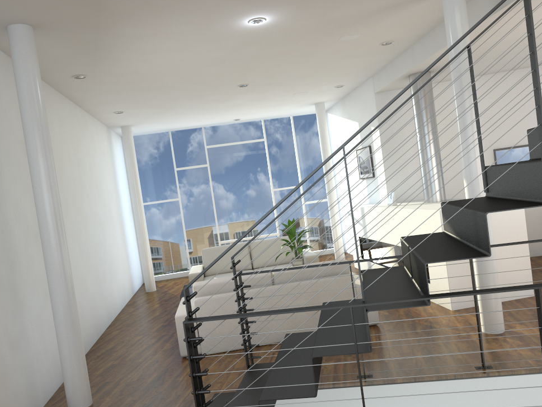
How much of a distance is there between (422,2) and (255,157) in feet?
16.2

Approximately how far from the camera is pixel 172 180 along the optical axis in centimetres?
820

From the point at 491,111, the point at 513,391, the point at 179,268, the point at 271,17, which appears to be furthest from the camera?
the point at 179,268

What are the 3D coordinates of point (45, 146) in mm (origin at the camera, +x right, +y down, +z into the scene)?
(-1393, -351, 3061)

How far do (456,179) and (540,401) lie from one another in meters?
3.58

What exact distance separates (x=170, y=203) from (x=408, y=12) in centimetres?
534

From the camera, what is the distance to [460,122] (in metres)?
3.42

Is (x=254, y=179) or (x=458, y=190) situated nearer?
(x=458, y=190)

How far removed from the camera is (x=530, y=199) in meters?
2.08

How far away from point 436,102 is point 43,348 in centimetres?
491

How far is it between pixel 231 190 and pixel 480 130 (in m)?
5.91

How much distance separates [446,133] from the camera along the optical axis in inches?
235

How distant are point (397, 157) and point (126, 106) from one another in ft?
10.8

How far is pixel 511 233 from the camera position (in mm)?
4187

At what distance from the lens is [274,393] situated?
2105 millimetres

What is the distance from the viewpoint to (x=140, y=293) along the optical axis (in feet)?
23.3

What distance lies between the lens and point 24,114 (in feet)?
9.95

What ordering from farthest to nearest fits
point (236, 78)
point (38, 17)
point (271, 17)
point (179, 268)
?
point (179, 268) → point (236, 78) → point (271, 17) → point (38, 17)

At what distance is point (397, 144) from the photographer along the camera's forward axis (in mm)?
6058

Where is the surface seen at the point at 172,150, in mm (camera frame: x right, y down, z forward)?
(-1619, -863, 8171)

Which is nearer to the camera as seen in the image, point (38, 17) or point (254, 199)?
point (38, 17)

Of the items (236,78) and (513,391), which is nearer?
(513,391)

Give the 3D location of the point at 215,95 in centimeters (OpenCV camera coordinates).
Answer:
(-65, -127, 588)
